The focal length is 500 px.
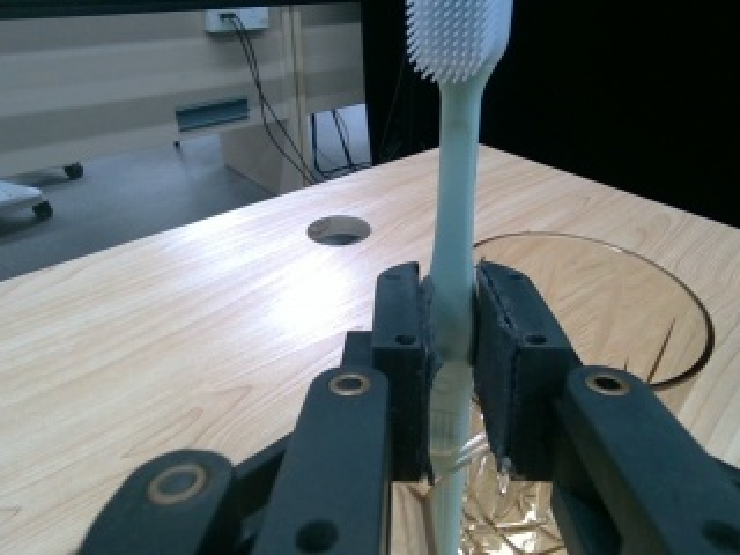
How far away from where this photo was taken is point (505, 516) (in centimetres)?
16.3

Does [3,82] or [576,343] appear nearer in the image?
[576,343]

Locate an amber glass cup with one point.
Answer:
(646,304)

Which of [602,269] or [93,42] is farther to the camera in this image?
[93,42]

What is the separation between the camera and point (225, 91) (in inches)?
56.12

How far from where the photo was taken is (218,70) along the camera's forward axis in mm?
1387

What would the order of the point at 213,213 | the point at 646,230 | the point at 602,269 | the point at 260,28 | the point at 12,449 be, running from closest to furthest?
the point at 602,269, the point at 12,449, the point at 646,230, the point at 260,28, the point at 213,213

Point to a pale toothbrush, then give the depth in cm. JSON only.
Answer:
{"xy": [456, 218], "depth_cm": 9.5}

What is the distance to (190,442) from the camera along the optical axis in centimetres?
22.6

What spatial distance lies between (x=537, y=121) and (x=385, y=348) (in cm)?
111.9

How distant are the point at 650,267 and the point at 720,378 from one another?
0.479ft

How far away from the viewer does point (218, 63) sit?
137.8 cm

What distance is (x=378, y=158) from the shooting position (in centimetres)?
165.6

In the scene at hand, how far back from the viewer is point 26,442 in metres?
0.228

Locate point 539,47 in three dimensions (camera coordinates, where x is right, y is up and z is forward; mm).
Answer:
(352, 476, 1015)

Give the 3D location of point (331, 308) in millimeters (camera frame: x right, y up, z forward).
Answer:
(-23, -19, 308)

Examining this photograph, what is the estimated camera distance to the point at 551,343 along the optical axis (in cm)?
7.6

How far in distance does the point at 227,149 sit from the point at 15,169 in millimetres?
879

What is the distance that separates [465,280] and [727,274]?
1.082 feet
